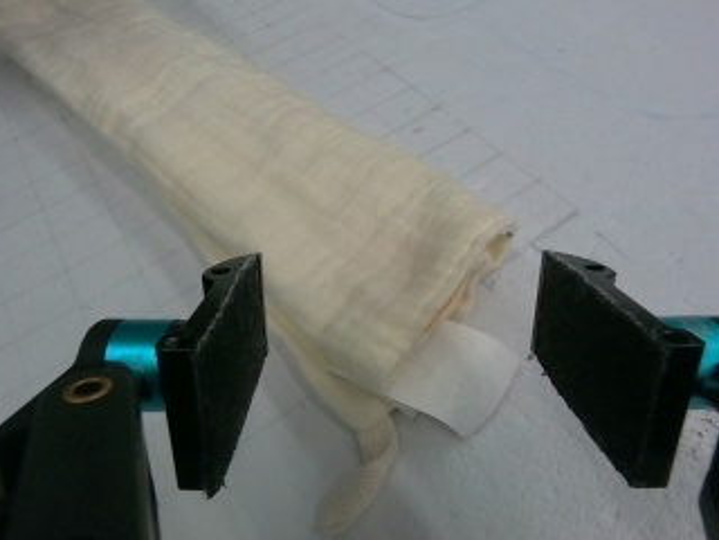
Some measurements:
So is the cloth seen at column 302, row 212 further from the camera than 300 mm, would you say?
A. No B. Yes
A
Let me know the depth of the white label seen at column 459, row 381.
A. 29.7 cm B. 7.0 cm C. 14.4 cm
C
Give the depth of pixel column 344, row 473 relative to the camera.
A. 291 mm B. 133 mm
B
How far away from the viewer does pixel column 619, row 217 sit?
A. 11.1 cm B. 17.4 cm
B
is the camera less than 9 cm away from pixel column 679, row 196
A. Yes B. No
B
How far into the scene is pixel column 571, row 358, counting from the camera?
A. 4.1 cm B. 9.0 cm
B
